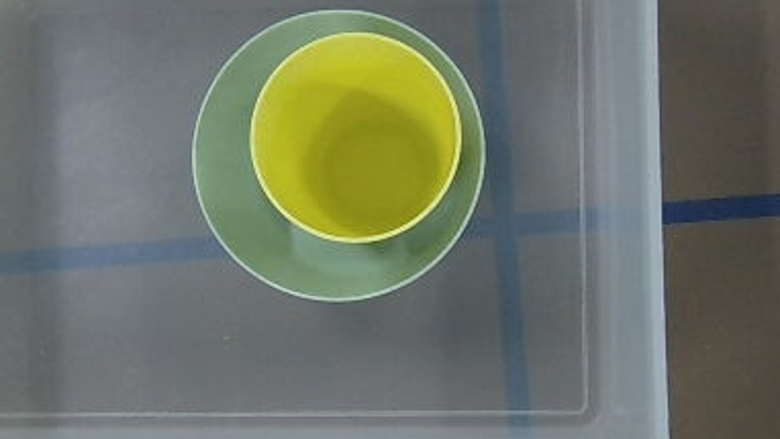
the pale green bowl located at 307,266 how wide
4.6 inches
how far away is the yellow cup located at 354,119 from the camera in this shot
16.2 inches
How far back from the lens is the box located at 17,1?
17.2 inches
